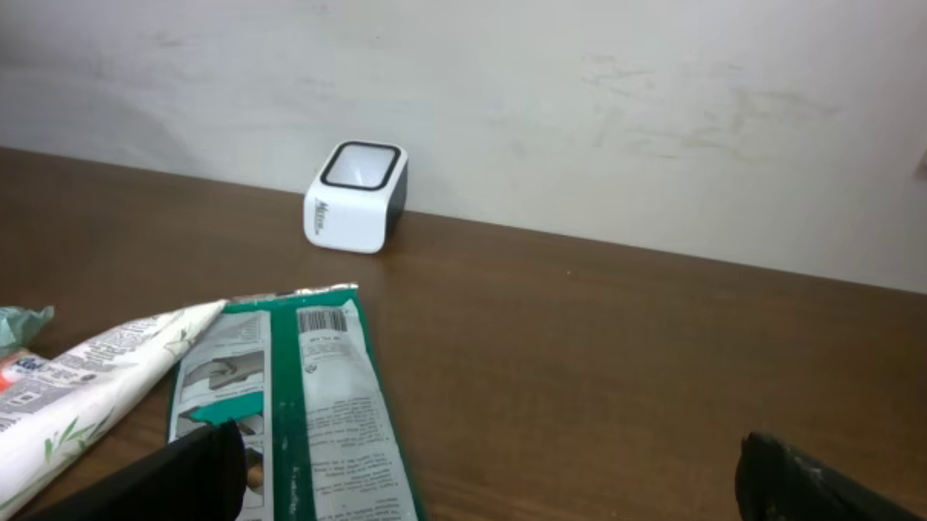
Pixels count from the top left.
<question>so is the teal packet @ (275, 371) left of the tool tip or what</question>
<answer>Yep</answer>
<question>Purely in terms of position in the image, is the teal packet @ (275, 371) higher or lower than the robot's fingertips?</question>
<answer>Higher</answer>
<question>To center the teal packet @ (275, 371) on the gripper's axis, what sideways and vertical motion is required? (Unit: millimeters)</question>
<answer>Left: 141 mm, down: 131 mm</answer>
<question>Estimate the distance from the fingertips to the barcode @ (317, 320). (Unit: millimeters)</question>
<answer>Around 331 mm</answer>
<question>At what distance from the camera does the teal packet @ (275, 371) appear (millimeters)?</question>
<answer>Around 343 mm</answer>
